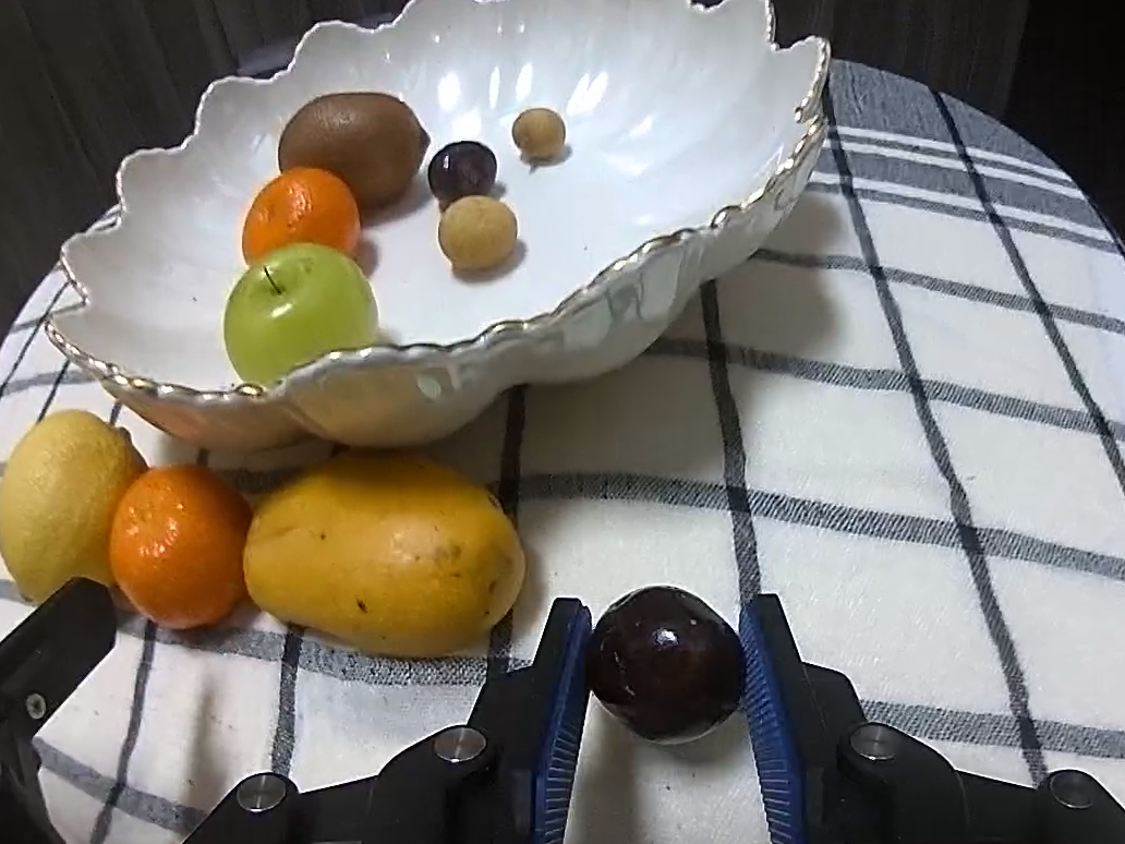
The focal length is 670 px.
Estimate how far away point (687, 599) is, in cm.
11.3
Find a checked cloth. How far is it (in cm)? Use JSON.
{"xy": [922, 424], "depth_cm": 18.5}
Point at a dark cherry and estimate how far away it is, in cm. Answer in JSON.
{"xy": [662, 661], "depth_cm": 10.6}
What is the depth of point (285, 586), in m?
0.137
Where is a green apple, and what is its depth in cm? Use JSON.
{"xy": [299, 306], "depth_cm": 16.1}
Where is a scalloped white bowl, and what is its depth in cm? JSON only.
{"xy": [692, 119], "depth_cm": 24.8}
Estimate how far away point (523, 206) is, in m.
0.248
